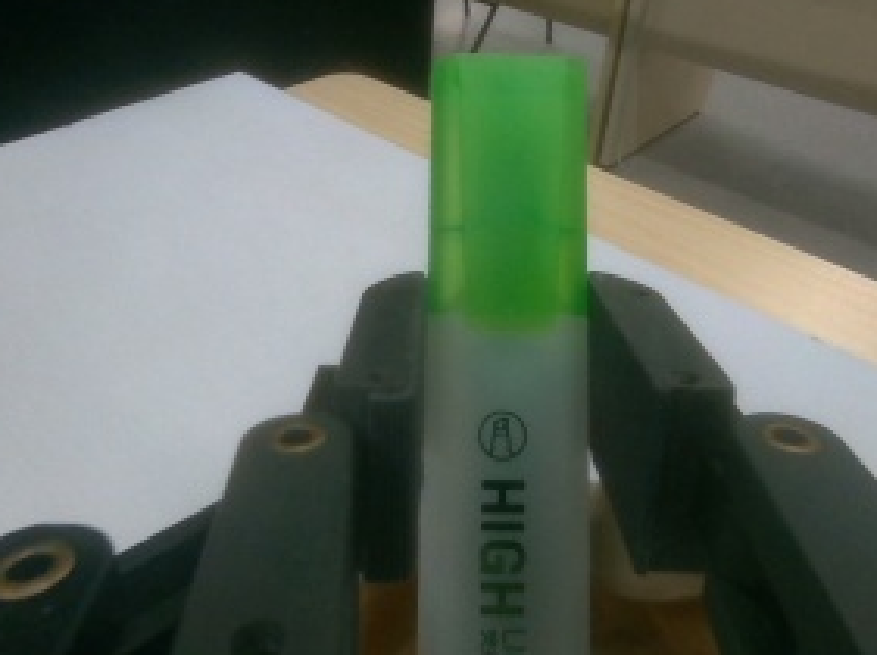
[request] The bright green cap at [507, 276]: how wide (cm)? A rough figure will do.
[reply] Somewhere near 2 centimetres.
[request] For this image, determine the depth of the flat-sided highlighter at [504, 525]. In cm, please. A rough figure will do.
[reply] That's 8 centimetres.
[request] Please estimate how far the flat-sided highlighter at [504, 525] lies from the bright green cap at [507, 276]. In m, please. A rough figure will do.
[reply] Around 0.03 metres.
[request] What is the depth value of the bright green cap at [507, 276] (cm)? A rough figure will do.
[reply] Around 9 centimetres.
